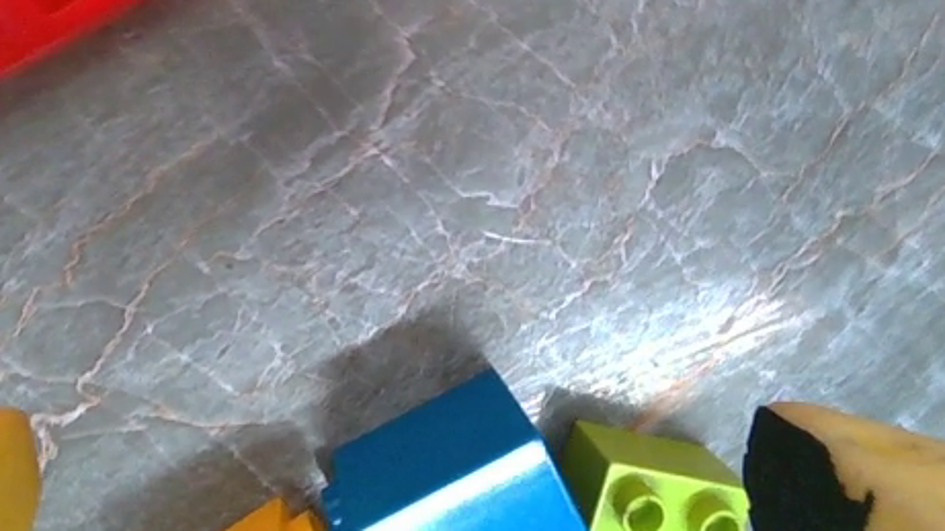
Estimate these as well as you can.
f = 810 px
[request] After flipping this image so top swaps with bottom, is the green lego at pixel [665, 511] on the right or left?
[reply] Right.
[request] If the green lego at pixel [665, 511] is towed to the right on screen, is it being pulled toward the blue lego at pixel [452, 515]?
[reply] No.
